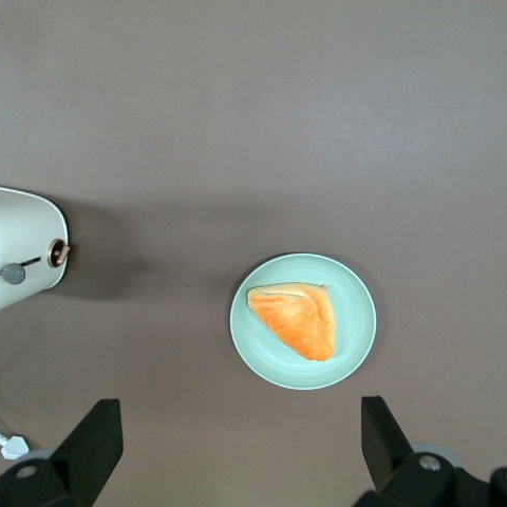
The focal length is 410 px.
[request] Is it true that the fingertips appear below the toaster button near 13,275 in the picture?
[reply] yes
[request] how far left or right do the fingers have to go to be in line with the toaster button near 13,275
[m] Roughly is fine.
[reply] left: 0.27
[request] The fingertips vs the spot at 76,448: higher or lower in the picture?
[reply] higher
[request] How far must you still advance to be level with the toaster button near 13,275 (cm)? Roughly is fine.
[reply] 29
